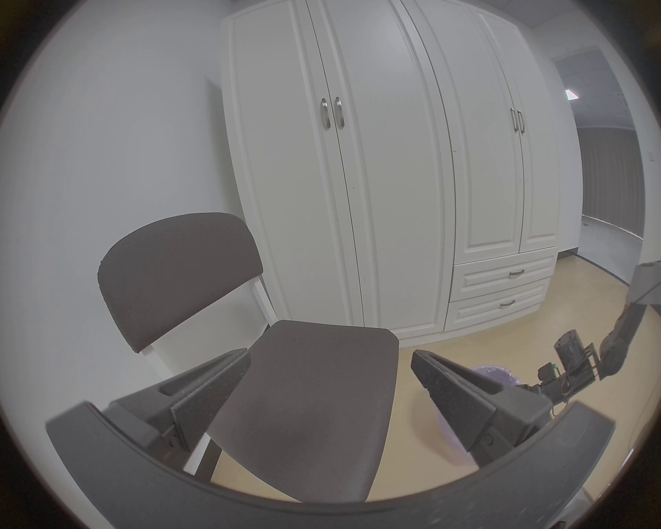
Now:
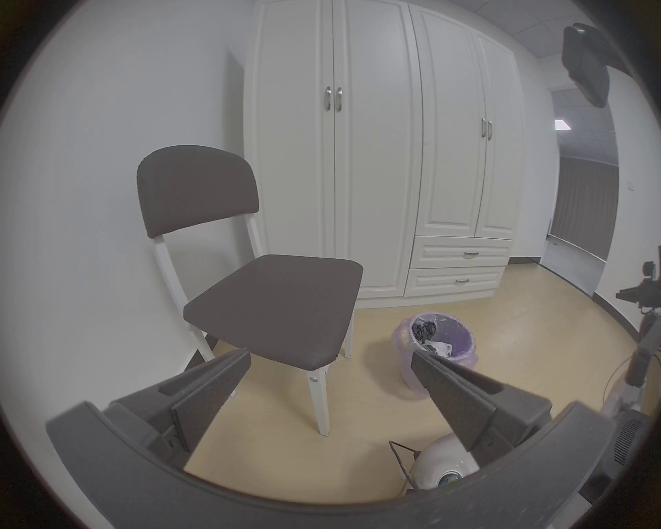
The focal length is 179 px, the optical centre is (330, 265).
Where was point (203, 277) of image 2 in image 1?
[219, 337]
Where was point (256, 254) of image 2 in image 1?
[269, 321]
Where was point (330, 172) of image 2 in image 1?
[344, 206]
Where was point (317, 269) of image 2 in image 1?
[342, 352]
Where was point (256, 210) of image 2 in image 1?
[260, 271]
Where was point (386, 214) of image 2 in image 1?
[418, 246]
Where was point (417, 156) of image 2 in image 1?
[448, 169]
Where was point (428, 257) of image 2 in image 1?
[469, 286]
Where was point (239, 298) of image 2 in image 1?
[250, 410]
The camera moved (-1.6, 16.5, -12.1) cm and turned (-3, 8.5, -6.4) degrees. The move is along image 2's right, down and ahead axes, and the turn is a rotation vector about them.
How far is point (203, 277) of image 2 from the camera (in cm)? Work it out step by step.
Match in image 1: (219, 337)
Lens distortion: too large to triangulate
Estimated depth ≈ 72.1 cm
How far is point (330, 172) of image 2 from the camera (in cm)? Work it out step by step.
Match in image 1: (344, 206)
Lens distortion: too large to triangulate
Estimated depth ≈ 71.4 cm
